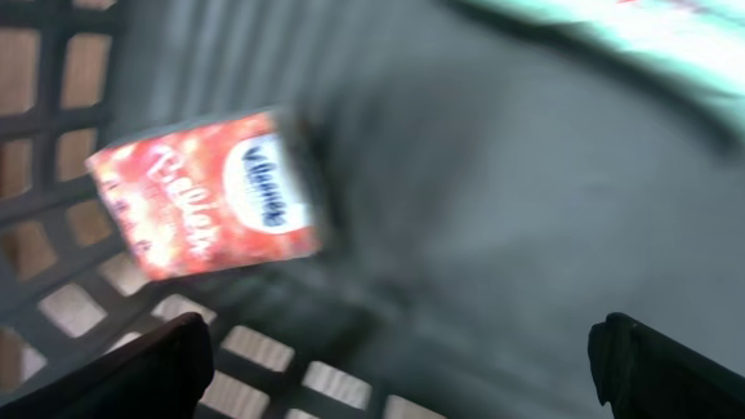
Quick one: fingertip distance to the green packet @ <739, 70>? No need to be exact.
4 inches
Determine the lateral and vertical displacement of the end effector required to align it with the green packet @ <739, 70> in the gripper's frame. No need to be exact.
right: 4 inches; up: 2 inches
